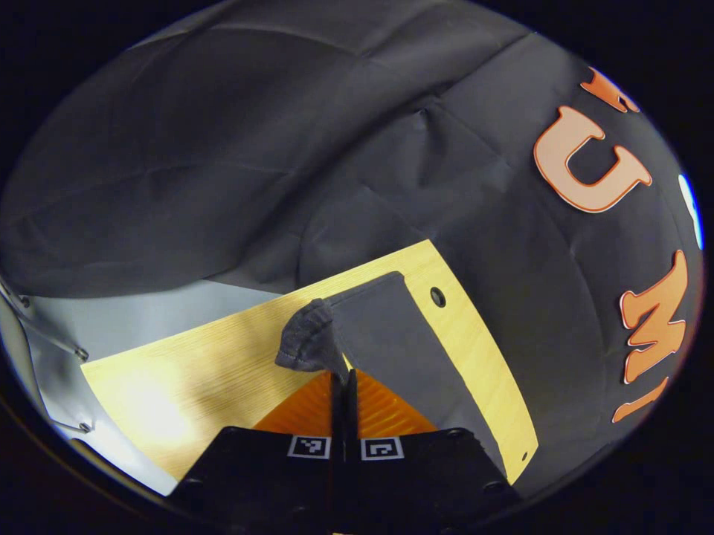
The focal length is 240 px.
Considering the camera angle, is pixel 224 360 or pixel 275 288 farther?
pixel 275 288

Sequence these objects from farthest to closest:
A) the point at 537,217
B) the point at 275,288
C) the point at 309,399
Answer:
the point at 275,288 > the point at 537,217 > the point at 309,399

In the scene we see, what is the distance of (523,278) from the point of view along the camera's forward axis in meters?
0.513

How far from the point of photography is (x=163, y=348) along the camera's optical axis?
0.201m

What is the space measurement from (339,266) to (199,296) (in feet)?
2.068

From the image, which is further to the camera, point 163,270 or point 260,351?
point 163,270

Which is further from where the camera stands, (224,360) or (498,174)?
(498,174)

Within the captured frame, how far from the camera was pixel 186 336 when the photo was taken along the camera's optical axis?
22.6 centimetres

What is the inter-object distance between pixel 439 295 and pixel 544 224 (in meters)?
0.342

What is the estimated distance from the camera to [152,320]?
70.4 centimetres

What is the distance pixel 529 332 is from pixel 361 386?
0.636 metres

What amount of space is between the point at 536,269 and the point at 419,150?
495mm

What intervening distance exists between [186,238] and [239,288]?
417 millimetres

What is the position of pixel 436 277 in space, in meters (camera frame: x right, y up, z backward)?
(0.200, -0.028, -0.570)

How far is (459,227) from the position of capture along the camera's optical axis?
2.063ft

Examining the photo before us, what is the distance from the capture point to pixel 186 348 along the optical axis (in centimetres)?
21.8

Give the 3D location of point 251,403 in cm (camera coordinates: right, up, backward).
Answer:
(-12.7, -18.9, -22.4)

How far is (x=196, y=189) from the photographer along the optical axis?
49.3 cm

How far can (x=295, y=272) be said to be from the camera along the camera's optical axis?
0.977m

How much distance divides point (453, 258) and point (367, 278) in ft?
1.205

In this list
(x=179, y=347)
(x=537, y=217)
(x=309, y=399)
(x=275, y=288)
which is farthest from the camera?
(x=275, y=288)

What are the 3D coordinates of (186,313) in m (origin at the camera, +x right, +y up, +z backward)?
(-0.716, -0.217, -0.798)

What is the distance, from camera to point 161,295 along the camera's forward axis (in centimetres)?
77.0
